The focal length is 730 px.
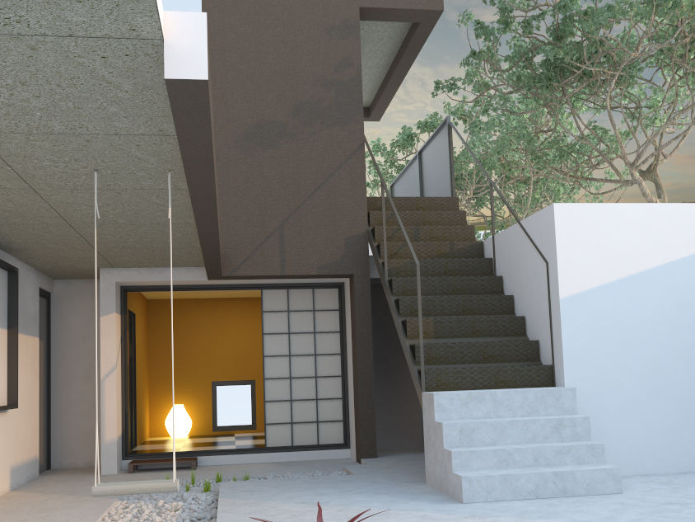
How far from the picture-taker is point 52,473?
7.69m

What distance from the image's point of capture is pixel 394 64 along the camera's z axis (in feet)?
33.3

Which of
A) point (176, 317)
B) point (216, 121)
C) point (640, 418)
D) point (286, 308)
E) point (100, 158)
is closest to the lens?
point (100, 158)

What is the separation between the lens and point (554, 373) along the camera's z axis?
603 cm

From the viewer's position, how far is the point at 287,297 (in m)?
8.52

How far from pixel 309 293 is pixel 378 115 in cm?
432

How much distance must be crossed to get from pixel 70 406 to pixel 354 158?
14.2ft

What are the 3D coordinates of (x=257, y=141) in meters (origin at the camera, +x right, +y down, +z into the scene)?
(-0.98, -1.29, 7.97)

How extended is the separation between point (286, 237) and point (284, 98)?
1536mm

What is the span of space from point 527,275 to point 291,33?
151 inches

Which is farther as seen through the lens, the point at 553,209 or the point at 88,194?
the point at 553,209

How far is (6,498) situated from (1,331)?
56.8 inches

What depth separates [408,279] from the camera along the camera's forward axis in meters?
7.00

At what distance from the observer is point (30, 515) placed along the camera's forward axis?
5207 millimetres

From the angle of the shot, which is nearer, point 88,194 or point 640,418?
point 88,194

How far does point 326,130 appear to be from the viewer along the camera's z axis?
26.6 ft

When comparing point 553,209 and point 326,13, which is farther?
point 326,13

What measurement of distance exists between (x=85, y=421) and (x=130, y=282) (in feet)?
5.89

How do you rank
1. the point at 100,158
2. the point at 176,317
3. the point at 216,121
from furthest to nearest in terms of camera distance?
1. the point at 176,317
2. the point at 216,121
3. the point at 100,158

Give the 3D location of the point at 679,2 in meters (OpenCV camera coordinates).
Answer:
(3.26, -2.53, 7.39)

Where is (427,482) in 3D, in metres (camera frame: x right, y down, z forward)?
(0.64, 1.75, 5.67)

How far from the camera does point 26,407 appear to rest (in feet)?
23.4

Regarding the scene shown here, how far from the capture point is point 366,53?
9.99 metres
